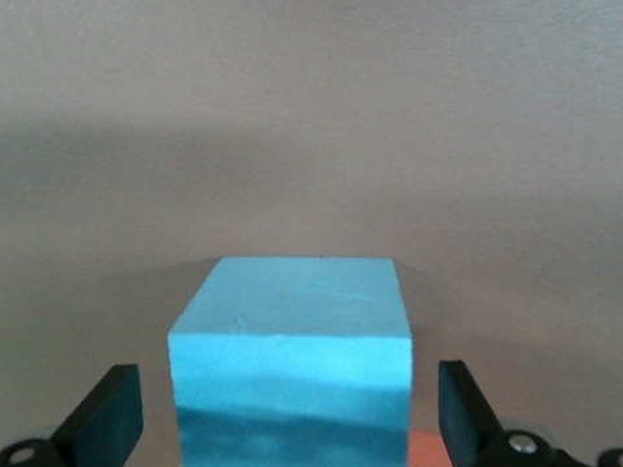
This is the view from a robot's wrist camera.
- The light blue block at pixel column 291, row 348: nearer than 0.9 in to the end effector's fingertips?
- No
